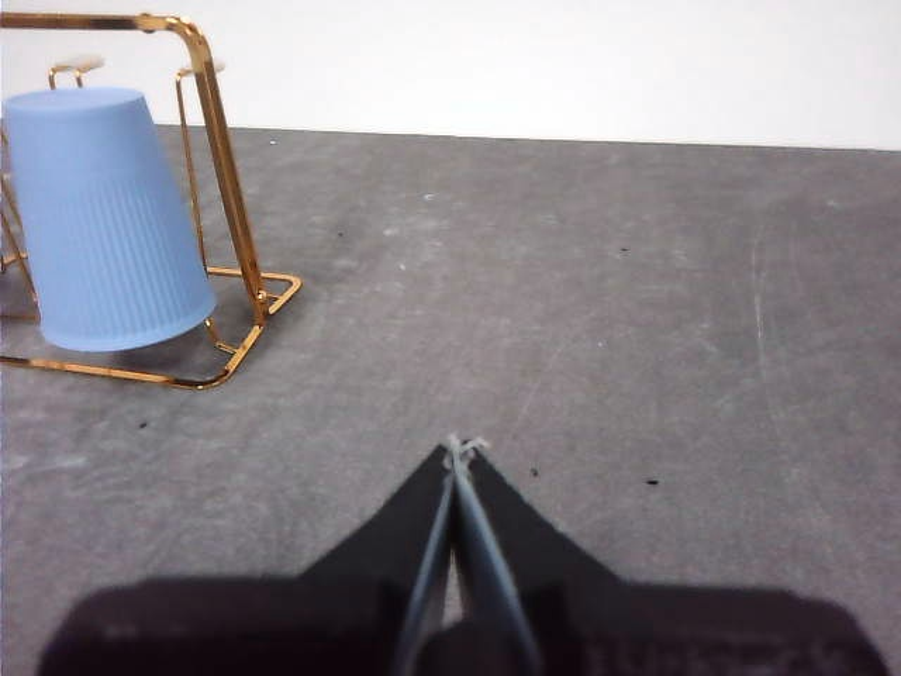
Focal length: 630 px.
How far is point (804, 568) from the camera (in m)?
0.248
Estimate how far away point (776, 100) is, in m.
0.681
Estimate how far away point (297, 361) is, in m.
0.365
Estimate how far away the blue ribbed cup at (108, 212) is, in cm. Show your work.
True size: about 11.8 cm
Opposite edges: (84, 88), (134, 347)
Size in pixels = sqrt((134 - 84)^2 + (347 - 88)^2) = 264 px
Depth = focal length * true size / size in pixels = 630 * 11.8 / 264 = 28.2 cm
